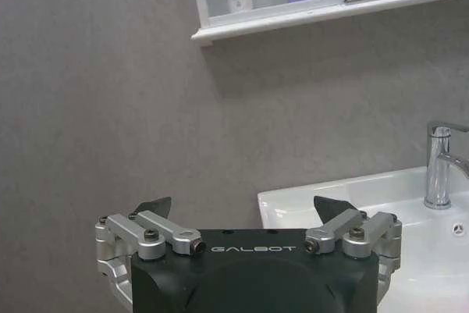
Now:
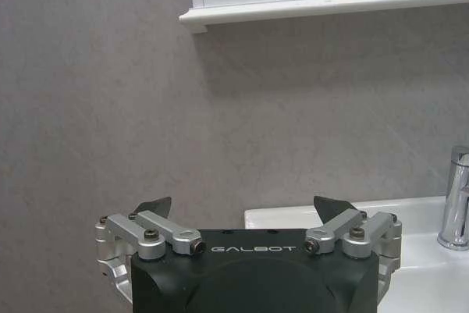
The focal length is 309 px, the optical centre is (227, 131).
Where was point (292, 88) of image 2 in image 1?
[287, 87]
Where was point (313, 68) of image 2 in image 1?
[305, 66]
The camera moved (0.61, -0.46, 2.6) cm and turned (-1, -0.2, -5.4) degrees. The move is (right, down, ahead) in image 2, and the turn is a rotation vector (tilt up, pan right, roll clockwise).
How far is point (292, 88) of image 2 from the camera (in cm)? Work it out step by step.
In image 1: (287, 87)
Lens distortion: small
Corrected for the turn = (287, 87) rotated by (1, 0.2, 5.4) degrees = (292, 87)
Parallax in y = 87 - 88 = -1 px, too small to triangulate
Depth: about 64.8 cm
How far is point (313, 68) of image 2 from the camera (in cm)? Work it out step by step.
In image 1: (305, 66)
Lens distortion: small
Corrected for the turn = (305, 66) rotated by (1, 0.2, 5.4) degrees = (312, 68)
Parallax in x = 312 - 313 = -1 px, too small to triangulate
Depth: about 63.6 cm
